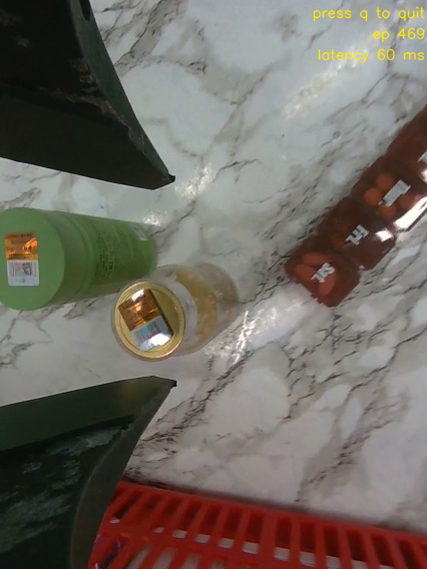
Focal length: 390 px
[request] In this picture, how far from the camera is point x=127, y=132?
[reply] Approx. 10.1 cm.
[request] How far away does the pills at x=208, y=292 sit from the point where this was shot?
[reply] Approx. 20.9 cm.
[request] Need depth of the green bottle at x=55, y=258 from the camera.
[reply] Approx. 18.0 cm.
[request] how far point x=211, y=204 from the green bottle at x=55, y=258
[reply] Approx. 12.0 cm.
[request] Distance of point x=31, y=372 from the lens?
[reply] Approx. 31.8 cm.
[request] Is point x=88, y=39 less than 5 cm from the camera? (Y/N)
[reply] N.
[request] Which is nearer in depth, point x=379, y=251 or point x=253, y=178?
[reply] Point x=379, y=251.
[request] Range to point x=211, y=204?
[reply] Approx. 26.8 cm.
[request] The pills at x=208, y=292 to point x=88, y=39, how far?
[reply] Approx. 14.4 cm.
